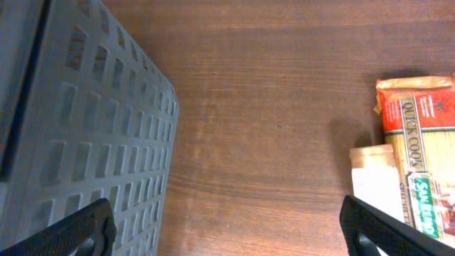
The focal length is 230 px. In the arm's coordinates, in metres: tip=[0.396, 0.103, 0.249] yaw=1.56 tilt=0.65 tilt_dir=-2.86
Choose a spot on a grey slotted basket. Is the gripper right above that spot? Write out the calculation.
Grey slotted basket: at (72, 128)
Spot straight below the gripper: (264, 178)
Error right in the image ≈ -0.110 m
Error up in the image ≈ 0.041 m
Image right, in the arm's axes = (cos(yaw), sin(yaw)) = (cos(1.56), sin(1.56)) = (0.011, 1.000)
Image up, in the arm's axes = (-sin(yaw), cos(yaw)) = (-1.000, 0.011)
Move = error right × image right + error up × image up = -0.110 × (0.011, 1.000) + 0.041 × (-1.000, 0.011) = (-0.042, -0.110) m
New position = tip + move = (0.396, 0.103) + (-0.042, -0.110) = (0.354, -0.007) m
Length of the move = √((-0.042)² + (-0.110)²) = 0.118 m
Lined up (within 0.02 m)? 0.118 ≥ 0.02, so no
